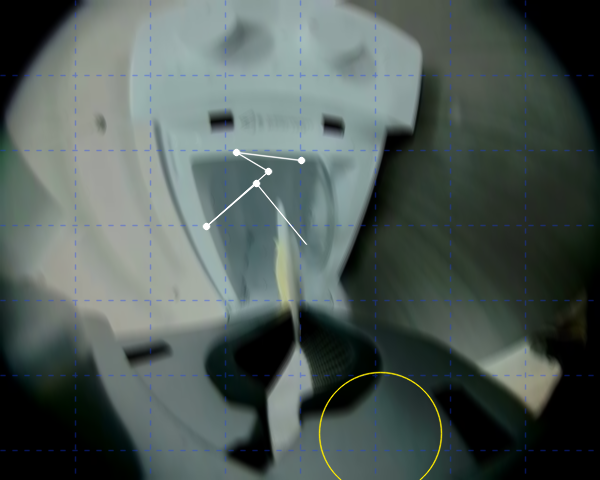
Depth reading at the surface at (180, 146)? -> 92 millimetres
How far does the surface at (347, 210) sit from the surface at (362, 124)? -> 106 millimetres
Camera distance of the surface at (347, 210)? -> 187 millimetres
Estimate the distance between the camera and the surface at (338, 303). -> 303 millimetres
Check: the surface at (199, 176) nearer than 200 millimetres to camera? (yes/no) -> yes
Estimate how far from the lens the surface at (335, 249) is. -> 232 millimetres
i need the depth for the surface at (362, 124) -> 112 millimetres
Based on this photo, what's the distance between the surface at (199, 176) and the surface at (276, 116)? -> 99 millimetres
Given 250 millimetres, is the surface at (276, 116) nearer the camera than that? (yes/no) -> yes
